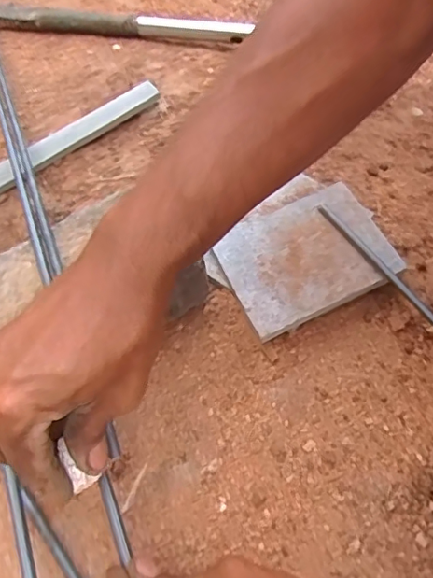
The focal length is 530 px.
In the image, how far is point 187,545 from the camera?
396 mm

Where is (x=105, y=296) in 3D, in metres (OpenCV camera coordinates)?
(-0.055, 0.003, 0.271)

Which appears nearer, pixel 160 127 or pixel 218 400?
pixel 218 400

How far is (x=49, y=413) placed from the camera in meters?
0.27

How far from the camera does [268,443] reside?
44.0cm

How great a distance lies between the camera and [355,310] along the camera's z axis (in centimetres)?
49.8

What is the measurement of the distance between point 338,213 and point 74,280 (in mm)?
310

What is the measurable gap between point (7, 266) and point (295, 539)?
0.987 ft

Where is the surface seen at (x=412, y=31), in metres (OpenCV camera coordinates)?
(0.107, -0.141, 0.270)

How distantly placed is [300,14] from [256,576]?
287 millimetres

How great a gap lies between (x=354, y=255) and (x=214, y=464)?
0.22 meters

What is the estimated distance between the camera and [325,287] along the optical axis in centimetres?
48.1

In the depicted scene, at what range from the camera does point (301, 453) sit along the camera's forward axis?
0.43 metres

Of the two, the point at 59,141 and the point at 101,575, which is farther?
the point at 59,141

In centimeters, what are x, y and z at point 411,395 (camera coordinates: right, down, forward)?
(16.5, 8.8, 45.4)

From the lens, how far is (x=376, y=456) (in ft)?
1.41

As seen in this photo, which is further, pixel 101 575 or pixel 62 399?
pixel 101 575

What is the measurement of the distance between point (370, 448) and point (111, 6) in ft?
2.23

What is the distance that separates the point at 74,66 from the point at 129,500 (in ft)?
1.71

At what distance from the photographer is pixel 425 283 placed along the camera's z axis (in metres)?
0.49

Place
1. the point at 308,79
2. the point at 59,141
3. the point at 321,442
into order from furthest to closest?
the point at 59,141, the point at 321,442, the point at 308,79

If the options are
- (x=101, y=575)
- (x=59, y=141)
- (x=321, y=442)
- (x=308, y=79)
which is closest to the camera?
(x=308, y=79)

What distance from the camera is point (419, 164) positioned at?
0.57 m
